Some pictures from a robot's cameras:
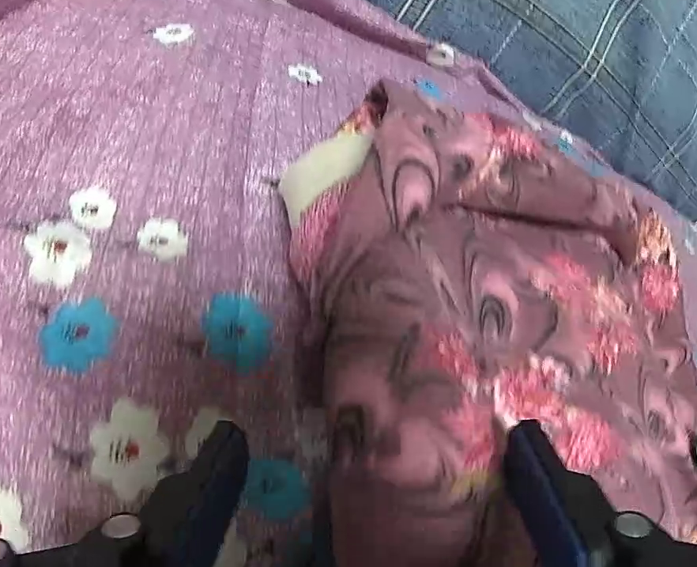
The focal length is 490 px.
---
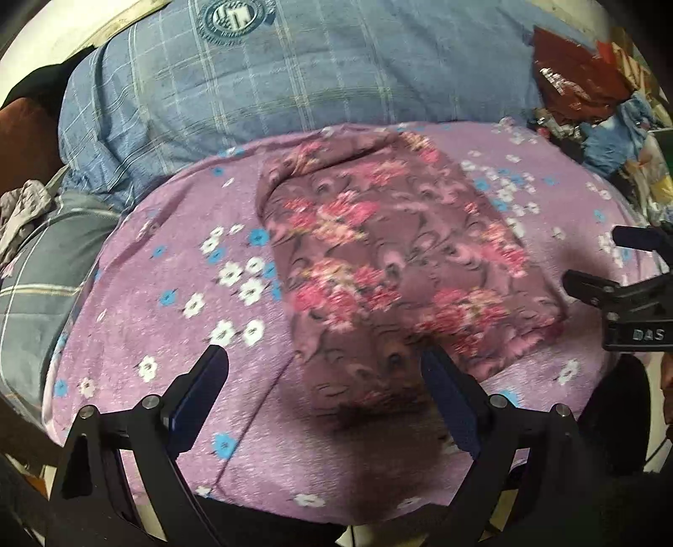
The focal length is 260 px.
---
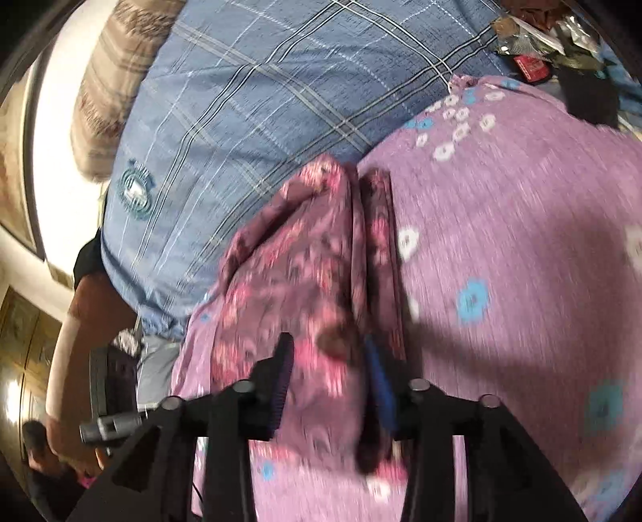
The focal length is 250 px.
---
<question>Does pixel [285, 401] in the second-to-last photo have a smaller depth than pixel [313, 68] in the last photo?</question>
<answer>yes</answer>
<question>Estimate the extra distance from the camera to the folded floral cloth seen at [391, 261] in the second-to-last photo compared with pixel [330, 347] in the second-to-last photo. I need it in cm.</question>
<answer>2.7</answer>
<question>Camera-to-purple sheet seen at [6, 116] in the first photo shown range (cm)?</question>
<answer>15.1</answer>
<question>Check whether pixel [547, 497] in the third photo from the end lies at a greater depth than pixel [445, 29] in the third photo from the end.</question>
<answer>no</answer>
